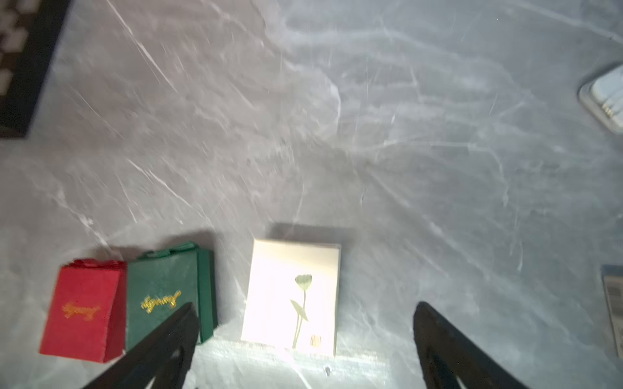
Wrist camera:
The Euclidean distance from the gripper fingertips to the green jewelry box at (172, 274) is 7.7 inches.
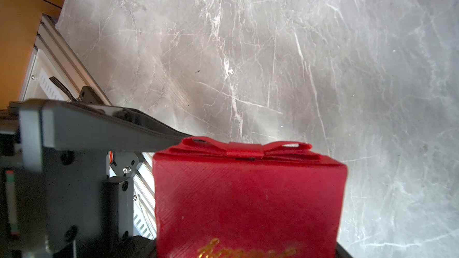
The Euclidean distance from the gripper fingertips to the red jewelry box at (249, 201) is 1.4 inches.
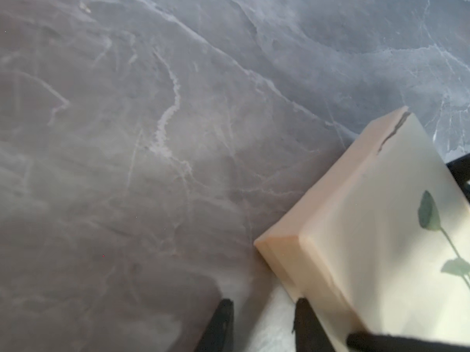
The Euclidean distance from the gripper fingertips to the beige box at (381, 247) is 1.8 inches.
